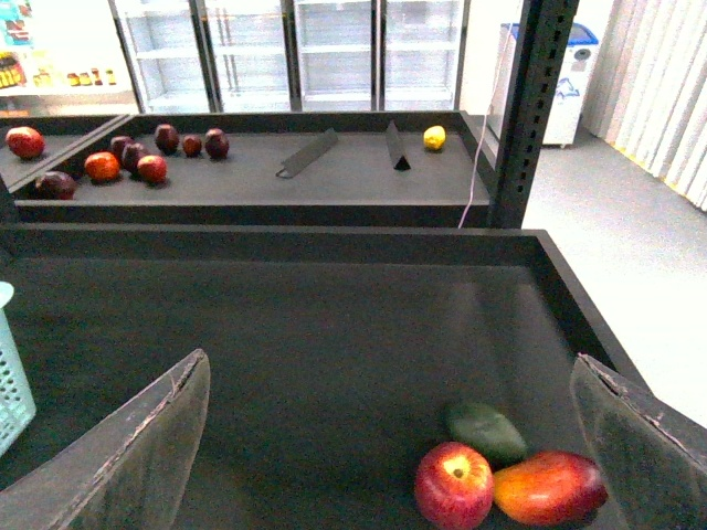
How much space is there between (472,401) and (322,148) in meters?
1.01

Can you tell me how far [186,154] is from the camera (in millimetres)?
1389

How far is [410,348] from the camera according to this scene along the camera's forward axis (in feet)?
2.20

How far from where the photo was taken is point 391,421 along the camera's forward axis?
1.838ft

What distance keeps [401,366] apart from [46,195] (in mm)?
1010

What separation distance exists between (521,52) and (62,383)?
2.758 ft

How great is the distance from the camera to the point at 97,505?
63mm

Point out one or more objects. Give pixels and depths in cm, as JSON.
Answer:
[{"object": "orange-red fruit", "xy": [549, 486], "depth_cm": 43.5}, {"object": "apple", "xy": [453, 486], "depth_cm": 42.4}]

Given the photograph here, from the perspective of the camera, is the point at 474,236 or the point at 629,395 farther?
the point at 474,236

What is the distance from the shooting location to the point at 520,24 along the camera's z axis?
68.3 centimetres

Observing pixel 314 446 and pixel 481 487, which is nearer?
pixel 481 487

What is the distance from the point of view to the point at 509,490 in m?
0.44

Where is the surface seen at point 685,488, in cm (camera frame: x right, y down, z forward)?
(5.3, 3.5, 7.0)

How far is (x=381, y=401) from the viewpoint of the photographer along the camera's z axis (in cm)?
58.6

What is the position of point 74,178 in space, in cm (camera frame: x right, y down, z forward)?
(-78.9, -26.0, 123.4)

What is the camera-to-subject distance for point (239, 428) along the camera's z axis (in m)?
0.55

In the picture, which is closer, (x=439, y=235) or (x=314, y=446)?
(x=314, y=446)

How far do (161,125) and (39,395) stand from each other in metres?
1.07
